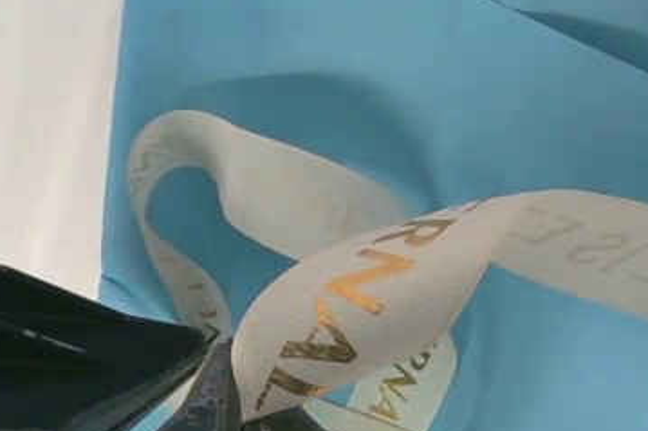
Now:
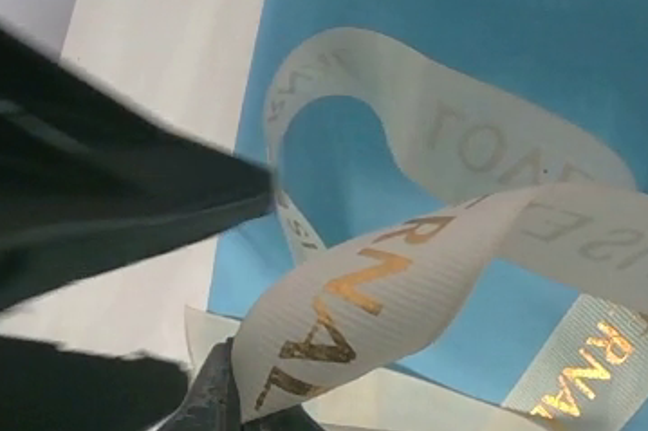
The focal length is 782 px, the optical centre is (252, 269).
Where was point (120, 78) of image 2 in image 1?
[10, 158]
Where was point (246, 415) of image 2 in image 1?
on the gripper
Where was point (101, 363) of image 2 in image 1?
moved
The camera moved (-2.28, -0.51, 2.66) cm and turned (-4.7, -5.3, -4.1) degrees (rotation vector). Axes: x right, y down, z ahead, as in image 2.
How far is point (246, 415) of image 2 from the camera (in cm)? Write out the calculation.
Match in image 1: it moves with the camera, so can't triangulate
Depth by eye ~ 10.7 cm
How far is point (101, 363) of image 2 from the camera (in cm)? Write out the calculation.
Match in image 1: it moved, so can't triangulate
Depth by eye ~ 22.9 cm
